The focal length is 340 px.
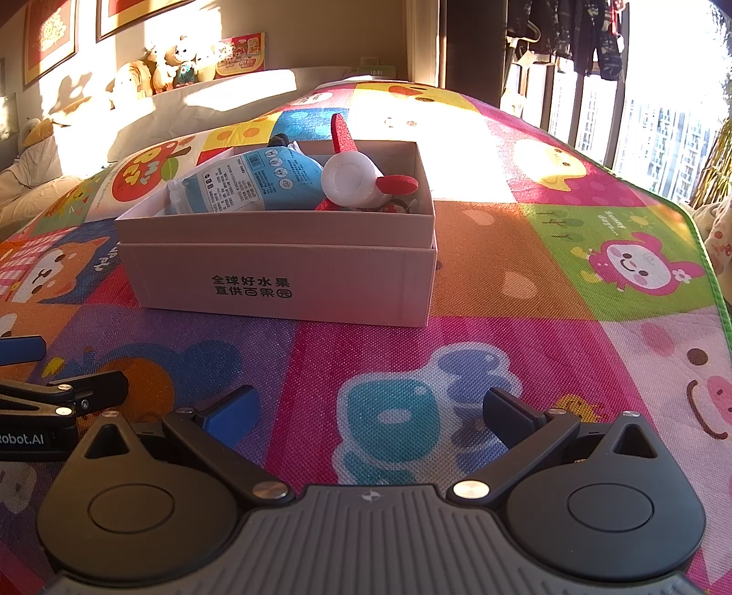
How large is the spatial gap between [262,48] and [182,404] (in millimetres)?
1669

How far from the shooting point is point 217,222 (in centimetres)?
16.4

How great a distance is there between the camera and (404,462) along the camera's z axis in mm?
132

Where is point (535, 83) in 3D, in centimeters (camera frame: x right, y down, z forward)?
(183.8, -253.2, 287.8)

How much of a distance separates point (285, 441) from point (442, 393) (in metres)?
0.077

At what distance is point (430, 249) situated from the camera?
164 mm

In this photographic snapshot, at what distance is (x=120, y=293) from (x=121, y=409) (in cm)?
12.5

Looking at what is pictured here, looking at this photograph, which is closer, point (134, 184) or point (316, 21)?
point (134, 184)

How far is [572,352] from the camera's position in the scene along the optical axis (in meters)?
0.180

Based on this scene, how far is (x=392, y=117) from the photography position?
42.4 cm

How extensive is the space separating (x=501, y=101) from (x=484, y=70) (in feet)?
0.589

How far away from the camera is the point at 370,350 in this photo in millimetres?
183

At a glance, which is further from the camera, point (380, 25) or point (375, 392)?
point (380, 25)

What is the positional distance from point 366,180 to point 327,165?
0.072 ft

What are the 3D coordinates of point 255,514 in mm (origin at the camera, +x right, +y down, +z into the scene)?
(-19, 34, 47)

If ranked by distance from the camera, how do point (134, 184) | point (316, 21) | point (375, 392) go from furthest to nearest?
1. point (316, 21)
2. point (134, 184)
3. point (375, 392)

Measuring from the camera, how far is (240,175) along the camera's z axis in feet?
0.676

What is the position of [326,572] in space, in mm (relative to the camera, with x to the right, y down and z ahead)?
(-6, 35, 35)

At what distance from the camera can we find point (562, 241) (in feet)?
0.935

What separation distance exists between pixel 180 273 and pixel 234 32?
167.4 cm

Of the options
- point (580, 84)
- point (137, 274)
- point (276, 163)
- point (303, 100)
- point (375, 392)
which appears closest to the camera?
point (375, 392)

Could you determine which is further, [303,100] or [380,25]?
[380,25]

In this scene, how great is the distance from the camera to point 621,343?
18.3 centimetres
